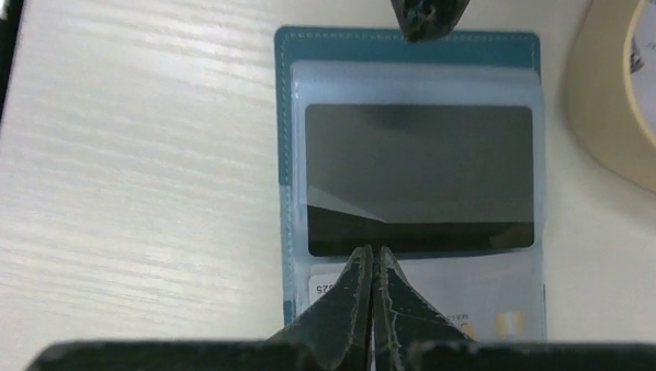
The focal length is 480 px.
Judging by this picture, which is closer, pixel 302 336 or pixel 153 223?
pixel 302 336

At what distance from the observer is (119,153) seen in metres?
0.177

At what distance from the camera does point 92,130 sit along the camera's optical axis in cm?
17.7

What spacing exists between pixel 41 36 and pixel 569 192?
0.207 m

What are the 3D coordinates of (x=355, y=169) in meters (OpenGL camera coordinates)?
(0.010, 0.006, -0.170)

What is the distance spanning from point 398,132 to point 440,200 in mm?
29

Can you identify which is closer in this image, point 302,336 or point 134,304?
point 302,336

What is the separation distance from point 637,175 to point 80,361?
193mm

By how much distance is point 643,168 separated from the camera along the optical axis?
0.162 metres

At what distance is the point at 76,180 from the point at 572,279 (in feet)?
0.633

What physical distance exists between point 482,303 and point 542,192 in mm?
48

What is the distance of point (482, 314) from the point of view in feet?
0.563

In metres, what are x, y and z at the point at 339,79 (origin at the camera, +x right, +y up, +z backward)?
(0.005, 0.038, -0.172)

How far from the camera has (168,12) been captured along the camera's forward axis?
7.09 inches

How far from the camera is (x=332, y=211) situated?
0.554 feet

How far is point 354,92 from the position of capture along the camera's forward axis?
0.562 feet

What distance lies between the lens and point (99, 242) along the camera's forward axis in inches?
6.89

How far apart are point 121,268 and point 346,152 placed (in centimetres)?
9.0

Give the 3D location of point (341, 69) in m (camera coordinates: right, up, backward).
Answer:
(0.005, 0.042, -0.174)

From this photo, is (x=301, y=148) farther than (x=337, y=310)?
Yes

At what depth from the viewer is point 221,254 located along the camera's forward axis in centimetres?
17.7
